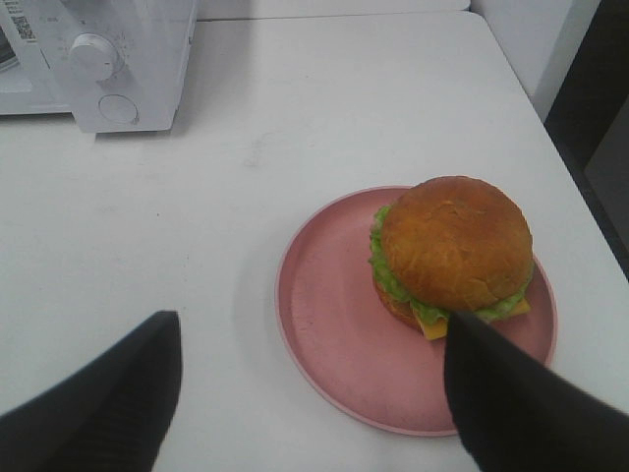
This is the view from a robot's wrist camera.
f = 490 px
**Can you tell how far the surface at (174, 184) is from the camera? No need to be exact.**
around 48 cm

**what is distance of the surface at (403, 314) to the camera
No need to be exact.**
around 36 cm

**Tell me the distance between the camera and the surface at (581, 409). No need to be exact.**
around 8 cm

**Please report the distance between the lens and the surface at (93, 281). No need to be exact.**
around 41 cm

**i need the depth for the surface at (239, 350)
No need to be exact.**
around 37 cm

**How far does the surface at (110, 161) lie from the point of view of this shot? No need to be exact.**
around 50 cm

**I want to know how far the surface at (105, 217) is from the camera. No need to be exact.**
around 46 cm

